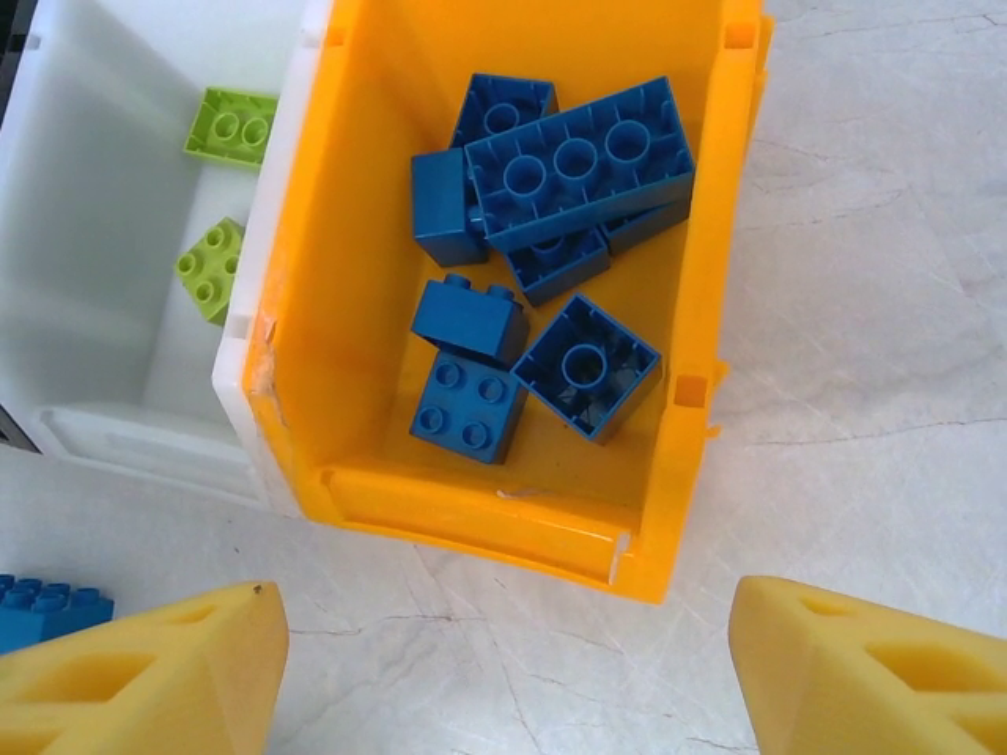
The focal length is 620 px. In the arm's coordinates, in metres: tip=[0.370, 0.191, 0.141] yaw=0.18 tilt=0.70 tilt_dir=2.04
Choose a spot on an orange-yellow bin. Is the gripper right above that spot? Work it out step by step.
Orange-yellow bin: pixel (472, 527)
Going straight down, the gripper lands at: (577, 565)
Error right in the image ≈ -0.031 m
Error up in the image ≈ 0.011 m
Image right, in the arm's axes = (cos(yaw), sin(yaw)) = (cos(0.18), sin(0.18)) = (0.984, 0.179)
Image up, in the arm's axes = (-sin(yaw), cos(yaw)) = (-0.179, 0.984)
Move = error right * image right + error up * image up = -0.031 * (0.984, 0.179) + 0.011 * (-0.179, 0.984) = (-0.032, 0.005) m
Target = tip + move = (0.370, 0.191) + (-0.032, 0.005) = (0.338, 0.196) m
Distance to move = sqrt((-0.032)^2 + 0.005^2) = 0.032 m
Lined up (within 0.02 m)? 0.032 >= 0.02, so no
